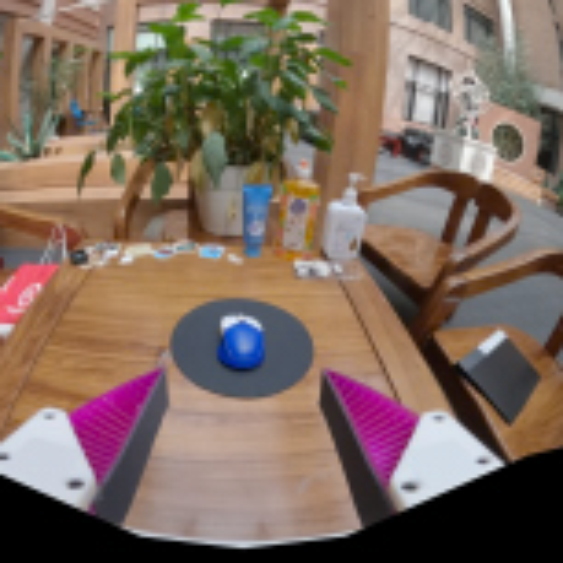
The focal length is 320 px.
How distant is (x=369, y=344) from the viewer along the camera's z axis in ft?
1.665

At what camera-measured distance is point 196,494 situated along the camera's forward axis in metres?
0.267

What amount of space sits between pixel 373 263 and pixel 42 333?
112.7 centimetres

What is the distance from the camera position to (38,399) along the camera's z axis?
307 millimetres

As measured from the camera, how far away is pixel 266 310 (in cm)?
55.0

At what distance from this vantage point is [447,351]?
738 mm

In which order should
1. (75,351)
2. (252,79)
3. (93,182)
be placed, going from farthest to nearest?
1. (93,182)
2. (252,79)
3. (75,351)

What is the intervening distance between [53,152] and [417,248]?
10.861 feet

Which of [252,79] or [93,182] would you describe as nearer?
[252,79]

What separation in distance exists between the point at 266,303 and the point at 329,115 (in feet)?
4.662

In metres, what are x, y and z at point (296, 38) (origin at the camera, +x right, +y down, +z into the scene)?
(0.074, -0.779, 0.826)

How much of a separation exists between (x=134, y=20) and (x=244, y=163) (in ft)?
13.993

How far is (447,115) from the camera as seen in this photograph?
21.558 ft

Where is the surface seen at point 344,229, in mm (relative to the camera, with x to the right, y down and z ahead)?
(141, -112, 703)

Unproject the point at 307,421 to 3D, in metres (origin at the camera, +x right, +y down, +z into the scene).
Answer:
(0.035, 0.173, 0.372)

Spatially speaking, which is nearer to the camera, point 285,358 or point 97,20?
point 285,358

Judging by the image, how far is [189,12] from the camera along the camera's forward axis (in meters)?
0.733

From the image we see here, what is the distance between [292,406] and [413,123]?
26.256 feet

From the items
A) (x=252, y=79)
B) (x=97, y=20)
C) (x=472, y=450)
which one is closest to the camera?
(x=472, y=450)

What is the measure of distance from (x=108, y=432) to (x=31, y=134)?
11.451 feet

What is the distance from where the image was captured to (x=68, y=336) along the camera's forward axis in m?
0.416

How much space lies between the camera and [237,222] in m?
1.114
